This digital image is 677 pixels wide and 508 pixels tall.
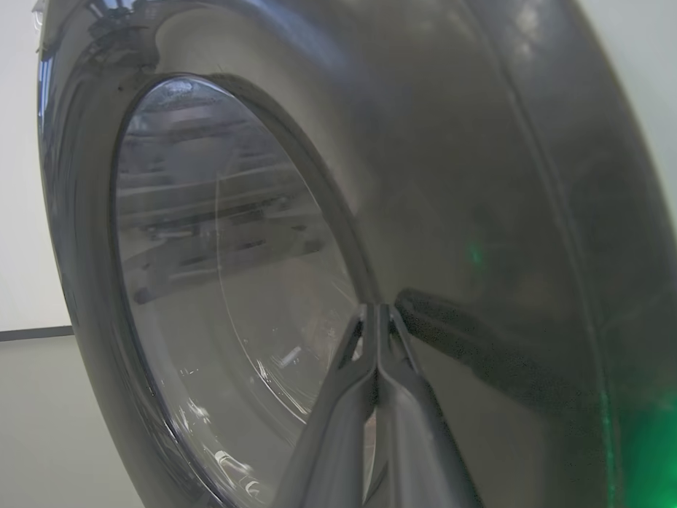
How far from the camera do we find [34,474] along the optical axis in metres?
0.71

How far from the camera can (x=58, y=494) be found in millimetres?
663

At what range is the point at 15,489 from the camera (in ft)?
2.23

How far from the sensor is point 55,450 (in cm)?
77.9

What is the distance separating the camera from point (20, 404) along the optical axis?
919 mm

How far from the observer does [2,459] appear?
2.508ft

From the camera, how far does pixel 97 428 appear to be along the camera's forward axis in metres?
0.83

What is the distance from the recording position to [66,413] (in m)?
0.89
